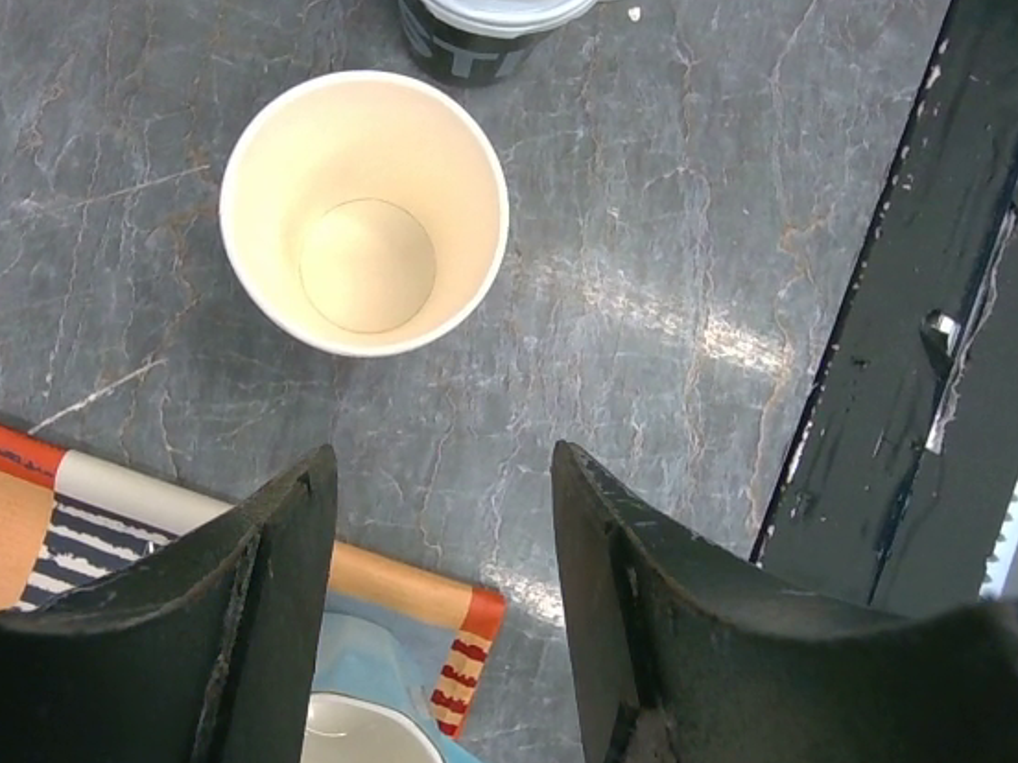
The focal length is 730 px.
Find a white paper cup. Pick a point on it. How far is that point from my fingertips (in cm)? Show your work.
Where the fingertips would meet: at (443, 459), depth ≈ 14.9 cm
White paper cup: at (364, 190), depth ≈ 31.4 cm
Forward = object depth − fingertip depth = 31.4 − 14.9 = 16.5 cm
Right of the fingertips ≈ -3.6 cm
Down from the fingertips ≈ -9.6 cm
Straight-line distance = √(forward² + right² + down²) = √(16.5² + (-3.6)² + (-9.6)²) = 19.4 cm
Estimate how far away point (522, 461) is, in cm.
33.8
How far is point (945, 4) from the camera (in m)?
0.37
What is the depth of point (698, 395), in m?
0.35
